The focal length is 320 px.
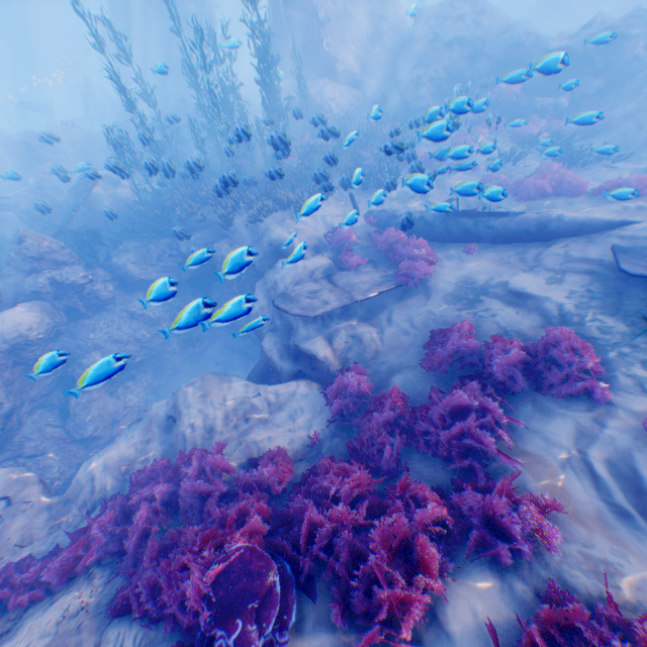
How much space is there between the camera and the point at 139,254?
14094 millimetres

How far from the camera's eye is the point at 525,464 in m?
4.88

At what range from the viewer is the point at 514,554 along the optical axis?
13.1 feet

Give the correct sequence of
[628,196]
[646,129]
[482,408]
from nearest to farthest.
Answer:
[482,408], [628,196], [646,129]

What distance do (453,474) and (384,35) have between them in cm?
2686

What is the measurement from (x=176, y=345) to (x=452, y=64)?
2157 centimetres

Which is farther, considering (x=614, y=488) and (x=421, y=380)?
(x=421, y=380)

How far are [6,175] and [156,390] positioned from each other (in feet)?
32.8

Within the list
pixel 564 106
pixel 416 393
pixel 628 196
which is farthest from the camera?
pixel 564 106

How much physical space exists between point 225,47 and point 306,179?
560 cm

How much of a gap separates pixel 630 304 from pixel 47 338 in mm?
15693

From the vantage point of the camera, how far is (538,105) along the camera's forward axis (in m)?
16.4

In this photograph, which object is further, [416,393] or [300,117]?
[300,117]

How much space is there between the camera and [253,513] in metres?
5.02

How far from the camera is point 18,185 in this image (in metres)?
22.6

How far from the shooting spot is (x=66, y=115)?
2105 inches

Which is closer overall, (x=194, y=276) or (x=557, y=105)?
(x=194, y=276)

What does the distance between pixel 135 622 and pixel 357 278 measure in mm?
8523

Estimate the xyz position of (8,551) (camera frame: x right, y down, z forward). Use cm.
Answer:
(-641, 464, 659)

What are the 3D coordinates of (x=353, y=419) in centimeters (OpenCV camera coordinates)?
(64, 205, 695)

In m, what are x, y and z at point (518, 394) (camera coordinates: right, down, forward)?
(3.47, 1.27, 5.77)

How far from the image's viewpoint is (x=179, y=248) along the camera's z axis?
1380cm

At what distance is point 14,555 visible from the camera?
6508 millimetres
